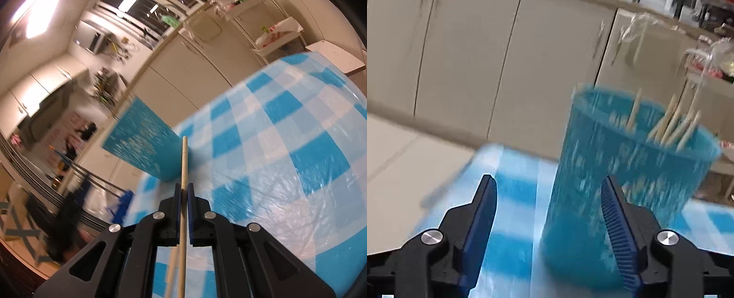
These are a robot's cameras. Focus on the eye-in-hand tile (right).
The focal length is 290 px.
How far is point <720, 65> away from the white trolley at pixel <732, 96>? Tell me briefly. Somewhere around 12.1 cm.
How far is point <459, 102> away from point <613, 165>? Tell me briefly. Somewhere around 116.9 cm.
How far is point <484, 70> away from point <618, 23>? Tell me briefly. Somewhere around 60.3 cm.
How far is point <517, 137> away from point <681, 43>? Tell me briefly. Somewhere around 80.5 cm.
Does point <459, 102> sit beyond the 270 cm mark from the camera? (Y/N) N
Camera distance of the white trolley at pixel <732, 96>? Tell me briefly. Roughly 89.1 cm.
